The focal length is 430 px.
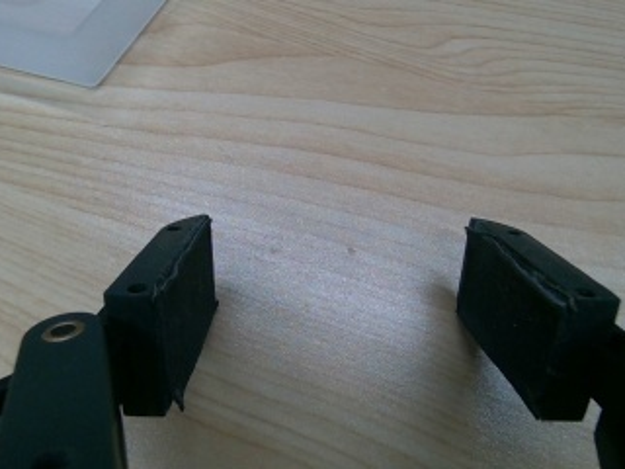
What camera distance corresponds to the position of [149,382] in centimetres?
6.7

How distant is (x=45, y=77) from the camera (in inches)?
5.64

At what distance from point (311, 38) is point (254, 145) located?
0.176ft

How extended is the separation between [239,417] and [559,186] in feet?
0.364

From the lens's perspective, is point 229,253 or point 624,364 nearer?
point 624,364

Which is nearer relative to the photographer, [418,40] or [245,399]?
[245,399]

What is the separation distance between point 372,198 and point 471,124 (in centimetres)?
4.5

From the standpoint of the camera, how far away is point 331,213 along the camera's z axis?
121 millimetres

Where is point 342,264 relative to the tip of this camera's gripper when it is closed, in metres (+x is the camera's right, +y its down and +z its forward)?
(0.002, 0.002, 0.001)

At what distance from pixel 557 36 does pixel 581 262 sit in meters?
0.095

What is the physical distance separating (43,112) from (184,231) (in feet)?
0.296

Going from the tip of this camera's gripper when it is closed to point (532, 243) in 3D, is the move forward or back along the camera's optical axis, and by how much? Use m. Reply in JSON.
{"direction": "back", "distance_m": 0.031}

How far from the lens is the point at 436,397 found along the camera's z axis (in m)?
0.099

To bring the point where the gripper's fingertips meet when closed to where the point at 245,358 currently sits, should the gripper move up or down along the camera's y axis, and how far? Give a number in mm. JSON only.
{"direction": "down", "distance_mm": 23}

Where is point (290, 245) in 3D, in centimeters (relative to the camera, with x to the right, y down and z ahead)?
(-0.6, 0.3, 11.6)

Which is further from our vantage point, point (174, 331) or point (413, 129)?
point (413, 129)

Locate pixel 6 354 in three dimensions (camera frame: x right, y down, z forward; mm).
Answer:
(-74, 29, 100)

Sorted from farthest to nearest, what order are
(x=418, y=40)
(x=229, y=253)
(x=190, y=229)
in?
1. (x=418, y=40)
2. (x=229, y=253)
3. (x=190, y=229)

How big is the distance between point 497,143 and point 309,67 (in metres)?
0.068

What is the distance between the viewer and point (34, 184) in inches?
4.83

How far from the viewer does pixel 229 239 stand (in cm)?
11.6

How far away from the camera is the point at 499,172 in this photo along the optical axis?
0.130 meters

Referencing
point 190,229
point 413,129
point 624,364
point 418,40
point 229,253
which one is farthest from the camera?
point 418,40

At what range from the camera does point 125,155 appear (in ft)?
0.422

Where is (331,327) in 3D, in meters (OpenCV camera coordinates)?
(0.005, 0.023, 0.106)

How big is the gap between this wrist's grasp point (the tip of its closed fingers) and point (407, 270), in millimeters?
19

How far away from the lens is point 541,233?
0.394 feet
